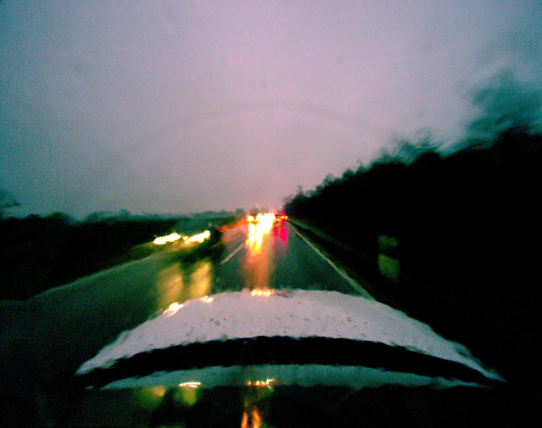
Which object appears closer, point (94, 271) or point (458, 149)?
point (94, 271)

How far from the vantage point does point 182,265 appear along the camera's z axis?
8.68 m

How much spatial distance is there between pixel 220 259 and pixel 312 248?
13.6ft

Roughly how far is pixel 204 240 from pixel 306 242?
5310 mm

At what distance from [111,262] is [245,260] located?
207 inches

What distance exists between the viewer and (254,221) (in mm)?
37407

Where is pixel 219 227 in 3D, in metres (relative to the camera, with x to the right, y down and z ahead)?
(-2.83, 0.72, 10.30)

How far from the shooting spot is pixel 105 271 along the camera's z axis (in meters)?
6.17

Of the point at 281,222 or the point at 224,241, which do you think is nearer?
the point at 224,241

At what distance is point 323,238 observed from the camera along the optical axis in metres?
11.9

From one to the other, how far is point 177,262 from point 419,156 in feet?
44.8

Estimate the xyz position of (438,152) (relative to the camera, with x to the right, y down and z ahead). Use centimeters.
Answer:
(963, -348, 1196)

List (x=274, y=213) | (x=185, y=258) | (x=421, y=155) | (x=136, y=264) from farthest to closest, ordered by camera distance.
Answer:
(x=274, y=213), (x=421, y=155), (x=185, y=258), (x=136, y=264)

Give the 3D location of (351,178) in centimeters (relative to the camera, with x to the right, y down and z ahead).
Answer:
(898, -395, 2382)

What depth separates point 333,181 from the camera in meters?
31.6

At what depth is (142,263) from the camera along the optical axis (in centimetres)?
765

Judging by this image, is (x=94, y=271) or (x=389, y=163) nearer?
(x=94, y=271)

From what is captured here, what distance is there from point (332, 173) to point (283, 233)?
14.4 metres

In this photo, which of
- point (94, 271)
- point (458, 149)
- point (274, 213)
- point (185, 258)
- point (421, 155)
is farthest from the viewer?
point (274, 213)

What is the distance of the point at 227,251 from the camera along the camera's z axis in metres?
8.07

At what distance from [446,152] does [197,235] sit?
44.9ft

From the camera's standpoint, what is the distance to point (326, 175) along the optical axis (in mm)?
33191

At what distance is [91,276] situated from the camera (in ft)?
18.6
